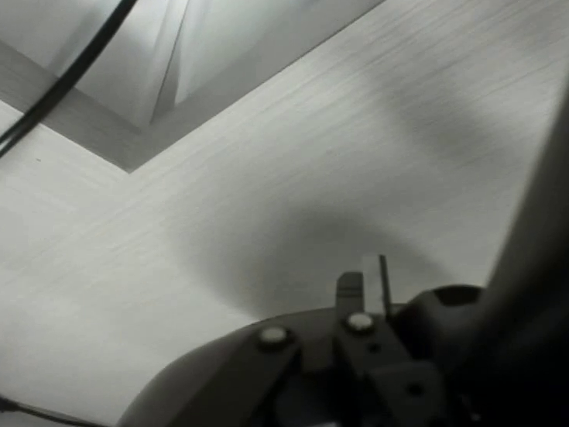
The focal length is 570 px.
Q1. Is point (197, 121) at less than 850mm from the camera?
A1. Yes.

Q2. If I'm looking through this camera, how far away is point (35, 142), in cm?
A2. Around 37.0cm.

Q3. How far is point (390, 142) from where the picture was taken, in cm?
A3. Around 33.0cm.

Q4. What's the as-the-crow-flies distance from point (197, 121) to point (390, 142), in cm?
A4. Around 11.4cm.

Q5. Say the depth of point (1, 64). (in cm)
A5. Around 35.0cm.

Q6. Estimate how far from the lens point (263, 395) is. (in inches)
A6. Around 3.9in.

